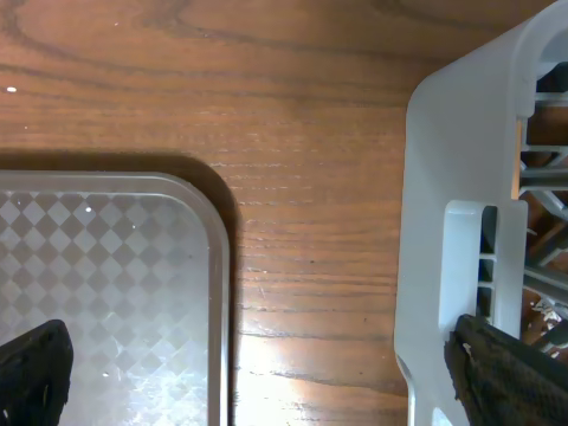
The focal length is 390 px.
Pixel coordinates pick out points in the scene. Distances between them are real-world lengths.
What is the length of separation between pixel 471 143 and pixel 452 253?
1.87 inches

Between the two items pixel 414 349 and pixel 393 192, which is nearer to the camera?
pixel 414 349

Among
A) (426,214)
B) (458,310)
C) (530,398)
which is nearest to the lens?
(530,398)

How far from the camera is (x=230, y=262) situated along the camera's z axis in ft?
0.80

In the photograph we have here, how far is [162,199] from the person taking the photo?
0.24 metres

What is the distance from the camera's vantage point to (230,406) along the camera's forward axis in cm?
24.9

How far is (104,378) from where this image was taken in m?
0.25

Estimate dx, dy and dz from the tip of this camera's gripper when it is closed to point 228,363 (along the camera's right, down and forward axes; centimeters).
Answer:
(-2.8, 6.3, 15.2)

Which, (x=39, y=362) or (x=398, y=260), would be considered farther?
(x=398, y=260)

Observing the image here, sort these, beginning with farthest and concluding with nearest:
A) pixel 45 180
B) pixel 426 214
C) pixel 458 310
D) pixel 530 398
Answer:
pixel 45 180, pixel 426 214, pixel 458 310, pixel 530 398

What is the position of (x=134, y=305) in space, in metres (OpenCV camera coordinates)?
(-0.098, 0.060, 0.243)

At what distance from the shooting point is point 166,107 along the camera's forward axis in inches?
9.36

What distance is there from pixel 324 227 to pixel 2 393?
0.19m

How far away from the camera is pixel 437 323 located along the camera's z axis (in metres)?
0.18

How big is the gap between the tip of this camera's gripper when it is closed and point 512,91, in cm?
12.1

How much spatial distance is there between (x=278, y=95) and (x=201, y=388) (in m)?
0.19

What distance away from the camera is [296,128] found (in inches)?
9.36

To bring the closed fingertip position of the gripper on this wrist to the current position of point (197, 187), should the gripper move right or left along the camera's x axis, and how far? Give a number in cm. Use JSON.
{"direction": "left", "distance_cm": 4.8}

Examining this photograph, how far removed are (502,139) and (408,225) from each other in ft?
0.32

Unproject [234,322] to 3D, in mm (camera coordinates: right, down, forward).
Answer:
(-32, 70, 245)

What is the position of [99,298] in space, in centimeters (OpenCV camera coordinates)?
(-12.1, 5.6, 24.3)

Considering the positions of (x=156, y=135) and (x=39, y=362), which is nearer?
(x=39, y=362)

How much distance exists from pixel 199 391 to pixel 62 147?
18.3 cm

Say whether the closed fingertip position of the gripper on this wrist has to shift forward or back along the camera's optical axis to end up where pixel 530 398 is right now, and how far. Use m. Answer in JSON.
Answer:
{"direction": "back", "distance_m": 0.022}

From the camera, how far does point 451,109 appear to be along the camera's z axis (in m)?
0.18

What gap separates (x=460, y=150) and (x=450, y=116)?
21mm

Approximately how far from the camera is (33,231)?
24.0 cm
